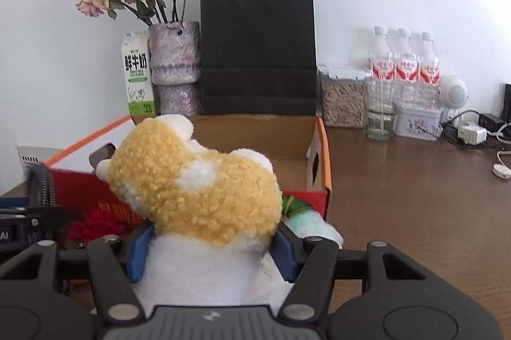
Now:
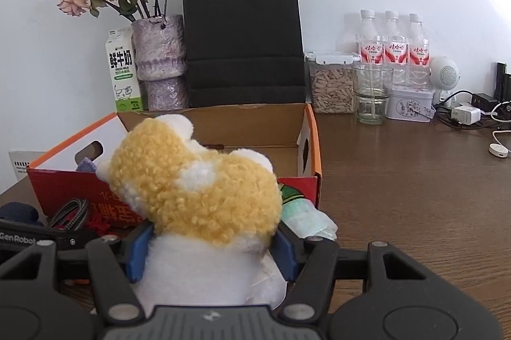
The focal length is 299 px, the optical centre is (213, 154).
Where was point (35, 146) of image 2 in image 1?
[44, 143]
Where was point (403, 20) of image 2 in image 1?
[415, 38]
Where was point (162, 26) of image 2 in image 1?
[179, 32]
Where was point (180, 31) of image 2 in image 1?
[196, 38]
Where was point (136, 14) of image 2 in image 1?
[154, 18]
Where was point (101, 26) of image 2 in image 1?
[118, 28]
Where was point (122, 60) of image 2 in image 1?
[137, 63]
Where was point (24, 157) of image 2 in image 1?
[32, 152]
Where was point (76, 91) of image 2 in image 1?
[89, 91]
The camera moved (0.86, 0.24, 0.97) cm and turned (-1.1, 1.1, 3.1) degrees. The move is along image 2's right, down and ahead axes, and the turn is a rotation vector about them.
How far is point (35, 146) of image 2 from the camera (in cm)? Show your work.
Same point in image 1: (44, 143)
Lens distortion: too large to triangulate
Estimated depth ~ 107.7 cm
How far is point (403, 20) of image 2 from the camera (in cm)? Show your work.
Same point in image 1: (415, 38)
Lens distortion: too large to triangulate
Estimated depth ~ 53.9 cm
